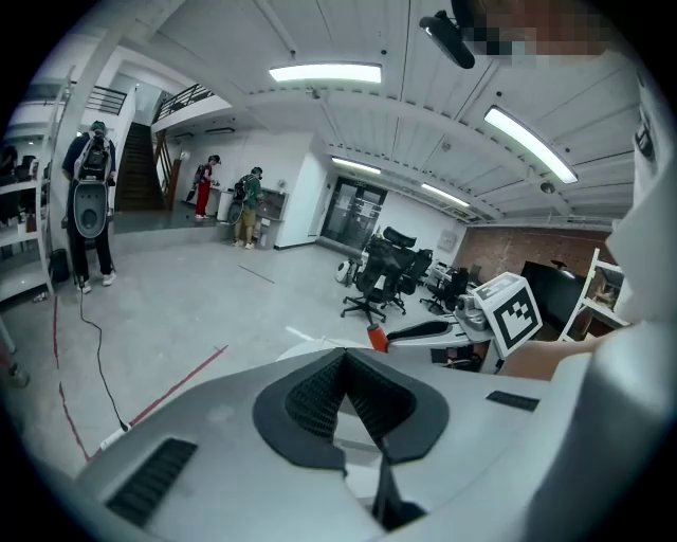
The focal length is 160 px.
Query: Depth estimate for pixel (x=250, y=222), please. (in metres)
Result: 2.757
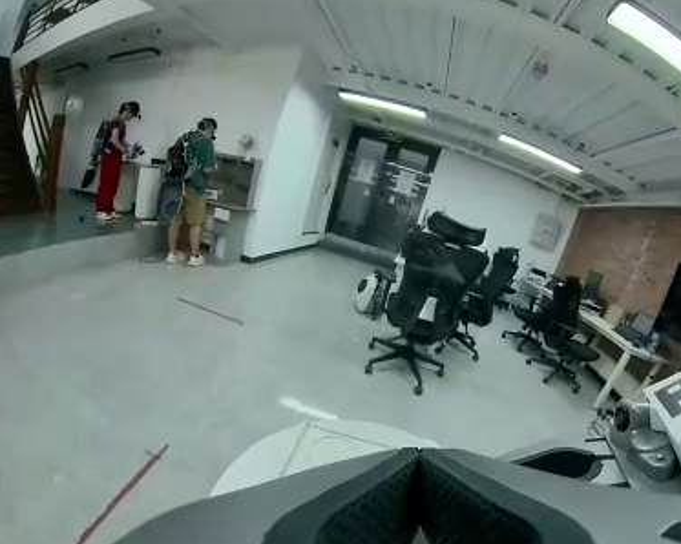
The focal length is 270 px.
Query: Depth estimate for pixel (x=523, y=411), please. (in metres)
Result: 1.555
